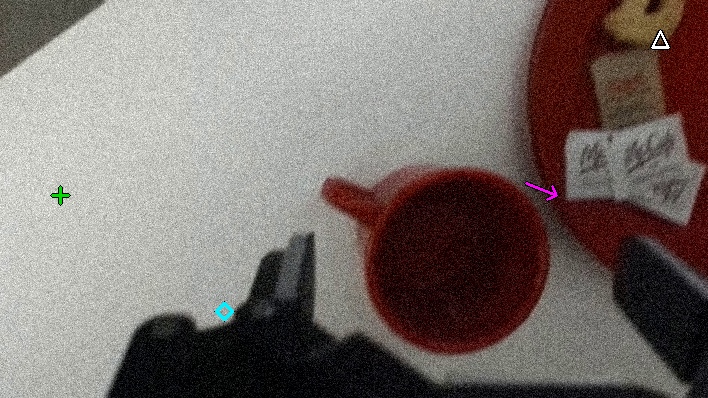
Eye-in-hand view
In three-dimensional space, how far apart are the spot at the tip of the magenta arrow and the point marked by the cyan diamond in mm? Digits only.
219
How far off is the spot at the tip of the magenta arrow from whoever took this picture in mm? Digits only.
340
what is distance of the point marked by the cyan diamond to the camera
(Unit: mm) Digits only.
344
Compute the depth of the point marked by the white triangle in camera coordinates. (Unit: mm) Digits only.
337
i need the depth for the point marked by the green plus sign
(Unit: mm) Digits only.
324
